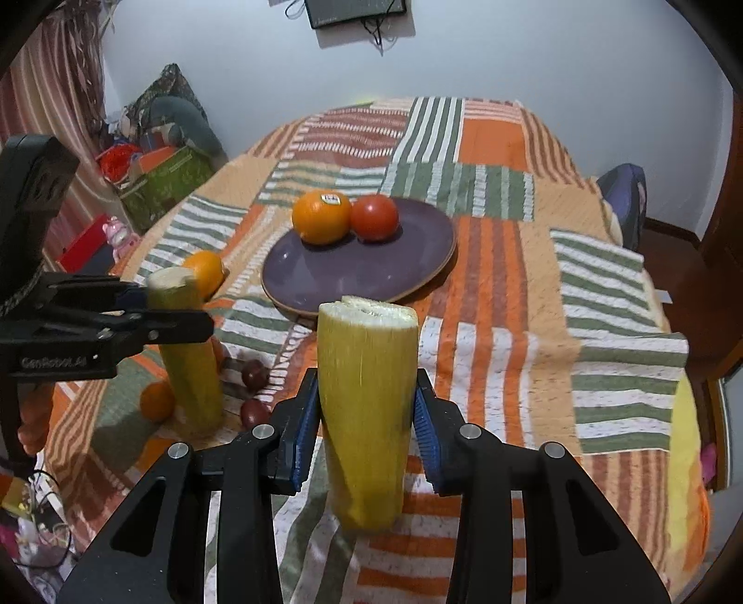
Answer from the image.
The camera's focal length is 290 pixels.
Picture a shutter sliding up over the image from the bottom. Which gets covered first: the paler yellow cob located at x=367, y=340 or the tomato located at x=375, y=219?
The paler yellow cob.
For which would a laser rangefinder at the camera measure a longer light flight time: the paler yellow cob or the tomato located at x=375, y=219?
The tomato.
